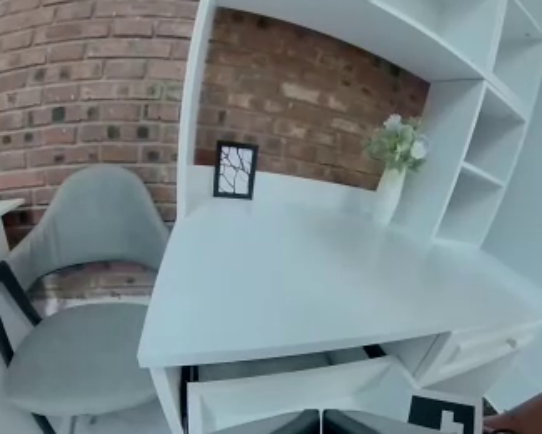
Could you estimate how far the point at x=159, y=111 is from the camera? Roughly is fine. That's 72 cm.
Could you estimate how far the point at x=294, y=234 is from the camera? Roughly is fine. That's 51 cm.
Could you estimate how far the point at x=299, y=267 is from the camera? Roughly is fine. That's 37 cm.
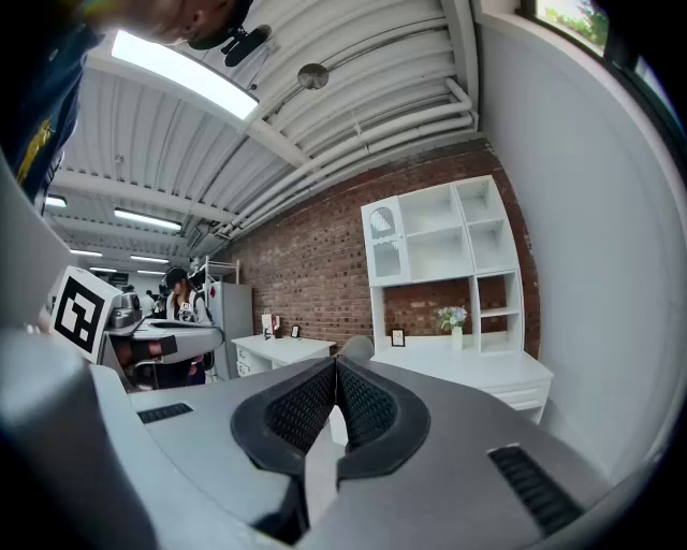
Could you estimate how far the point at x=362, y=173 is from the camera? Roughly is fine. That's 167 cm.
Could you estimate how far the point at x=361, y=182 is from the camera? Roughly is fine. That's 167 cm.
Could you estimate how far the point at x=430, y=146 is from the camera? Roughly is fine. That's 128 cm.
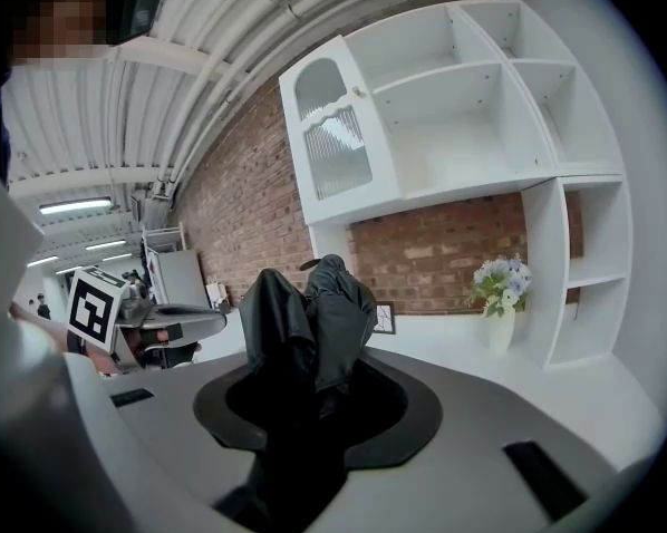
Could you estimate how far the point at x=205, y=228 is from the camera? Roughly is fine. That's 161 cm.
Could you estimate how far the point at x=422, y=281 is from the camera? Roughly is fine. That's 69 cm.
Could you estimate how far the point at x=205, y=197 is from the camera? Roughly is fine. That's 150 cm.
